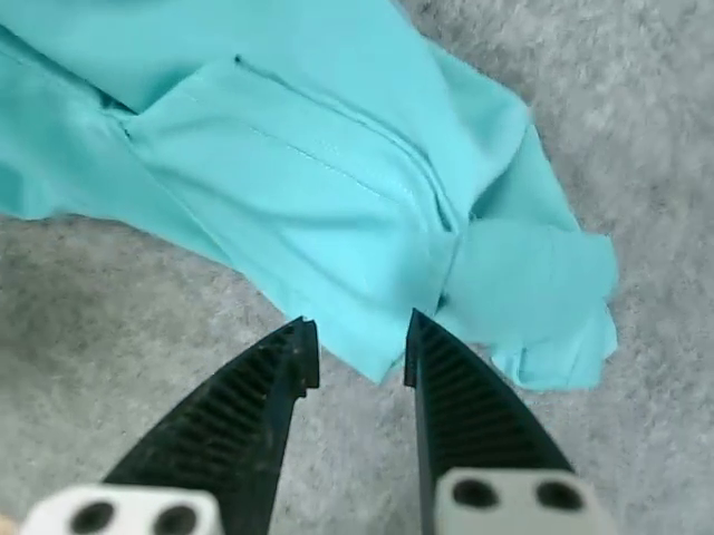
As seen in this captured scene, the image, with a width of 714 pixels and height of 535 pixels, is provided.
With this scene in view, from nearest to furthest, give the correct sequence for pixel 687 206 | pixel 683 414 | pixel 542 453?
pixel 542 453 → pixel 687 206 → pixel 683 414

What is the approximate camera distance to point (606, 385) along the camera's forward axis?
0.788 ft

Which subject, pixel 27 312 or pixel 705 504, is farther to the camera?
pixel 705 504

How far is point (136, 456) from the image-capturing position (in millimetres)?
84

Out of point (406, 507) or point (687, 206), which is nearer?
point (687, 206)

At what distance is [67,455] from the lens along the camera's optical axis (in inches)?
9.66

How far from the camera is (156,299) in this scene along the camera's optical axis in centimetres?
22.0

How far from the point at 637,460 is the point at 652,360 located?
59 millimetres

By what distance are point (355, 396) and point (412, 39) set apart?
0.511ft

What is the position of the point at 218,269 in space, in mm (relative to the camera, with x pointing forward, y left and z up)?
(215, 56, -3)

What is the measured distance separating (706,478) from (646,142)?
18.7 centimetres

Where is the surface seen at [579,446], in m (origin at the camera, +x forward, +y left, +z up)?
(0.252, -0.113, -0.092)

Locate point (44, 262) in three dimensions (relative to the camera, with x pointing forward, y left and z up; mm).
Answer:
(212, 128, 0)

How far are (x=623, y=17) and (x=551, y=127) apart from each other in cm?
4.4

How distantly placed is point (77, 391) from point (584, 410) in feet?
0.781

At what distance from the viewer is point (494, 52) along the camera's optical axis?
0.186m

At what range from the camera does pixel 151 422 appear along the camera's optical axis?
9.49 inches

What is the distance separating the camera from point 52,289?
216 mm

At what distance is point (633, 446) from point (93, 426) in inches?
10.37

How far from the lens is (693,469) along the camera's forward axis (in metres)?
0.261

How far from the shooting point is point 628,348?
0.233 m

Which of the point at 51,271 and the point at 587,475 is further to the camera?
the point at 587,475

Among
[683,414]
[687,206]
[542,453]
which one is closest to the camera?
[542,453]
